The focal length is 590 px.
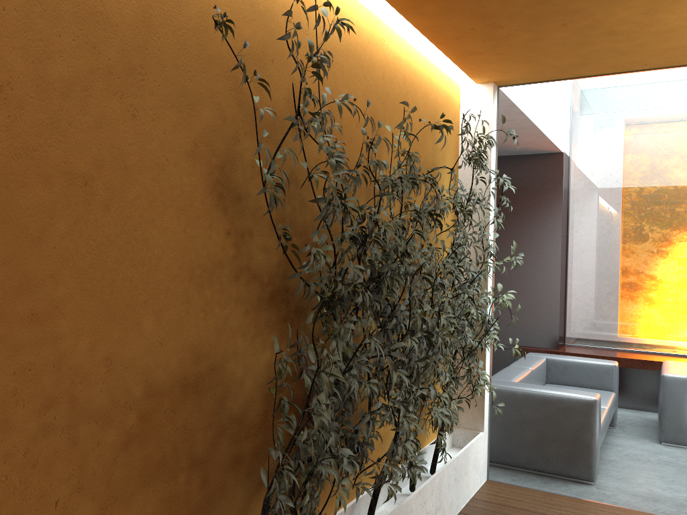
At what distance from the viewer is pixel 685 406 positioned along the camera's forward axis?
5434 millimetres

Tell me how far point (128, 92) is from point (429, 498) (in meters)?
2.76

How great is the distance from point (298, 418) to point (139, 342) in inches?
40.0

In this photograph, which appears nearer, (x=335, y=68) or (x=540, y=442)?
(x=335, y=68)

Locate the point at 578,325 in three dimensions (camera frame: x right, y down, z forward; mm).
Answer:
(2981, 863, 7542)

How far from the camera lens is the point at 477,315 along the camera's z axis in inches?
129

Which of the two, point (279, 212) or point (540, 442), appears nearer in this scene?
point (279, 212)

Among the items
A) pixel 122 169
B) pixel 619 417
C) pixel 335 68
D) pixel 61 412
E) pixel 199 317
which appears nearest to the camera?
pixel 61 412

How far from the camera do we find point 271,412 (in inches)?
97.3

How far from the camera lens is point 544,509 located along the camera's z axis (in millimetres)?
4000

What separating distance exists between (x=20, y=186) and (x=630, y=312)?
725 cm

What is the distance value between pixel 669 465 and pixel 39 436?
5.06 meters

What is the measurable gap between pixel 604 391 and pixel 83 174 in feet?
18.7

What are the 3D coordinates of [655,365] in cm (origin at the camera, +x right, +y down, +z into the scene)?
(347, 120, 662)

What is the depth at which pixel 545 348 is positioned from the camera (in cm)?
729

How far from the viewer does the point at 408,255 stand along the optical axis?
2758 millimetres

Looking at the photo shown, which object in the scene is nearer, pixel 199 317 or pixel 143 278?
pixel 143 278

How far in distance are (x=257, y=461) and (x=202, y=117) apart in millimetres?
1357

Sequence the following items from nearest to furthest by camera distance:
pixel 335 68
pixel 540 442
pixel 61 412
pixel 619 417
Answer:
1. pixel 61 412
2. pixel 335 68
3. pixel 540 442
4. pixel 619 417

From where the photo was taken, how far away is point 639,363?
669cm

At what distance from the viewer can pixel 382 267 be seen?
2.72 meters

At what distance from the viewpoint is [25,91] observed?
1.50 meters

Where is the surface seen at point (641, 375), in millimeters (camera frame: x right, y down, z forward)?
(3397, 1349, 6776)
